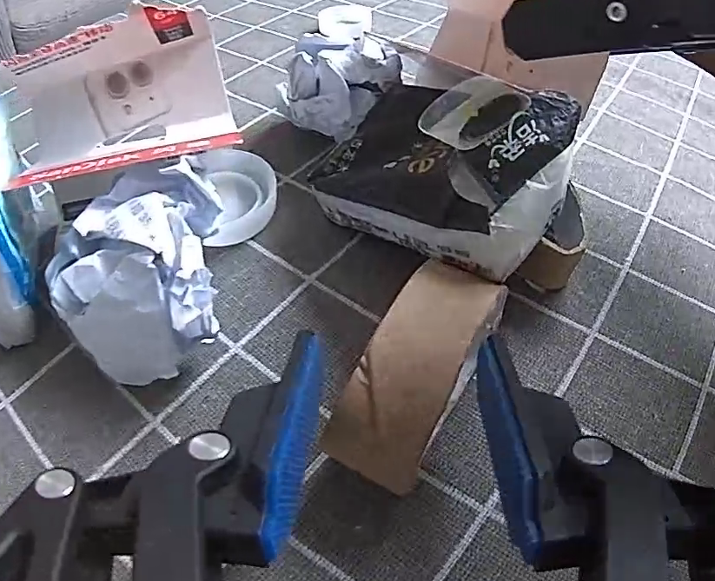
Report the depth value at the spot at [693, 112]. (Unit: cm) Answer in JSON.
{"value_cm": 22.5}

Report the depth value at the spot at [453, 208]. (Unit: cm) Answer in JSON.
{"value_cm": 13.0}

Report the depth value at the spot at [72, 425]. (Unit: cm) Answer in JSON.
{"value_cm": 13.2}

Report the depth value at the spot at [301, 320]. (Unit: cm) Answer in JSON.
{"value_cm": 15.5}

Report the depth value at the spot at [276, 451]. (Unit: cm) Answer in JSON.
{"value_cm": 8.2}

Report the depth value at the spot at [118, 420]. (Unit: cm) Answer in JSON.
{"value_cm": 13.4}

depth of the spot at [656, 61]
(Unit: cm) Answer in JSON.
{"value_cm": 26.0}

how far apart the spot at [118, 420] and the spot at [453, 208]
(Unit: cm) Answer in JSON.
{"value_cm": 10.6}

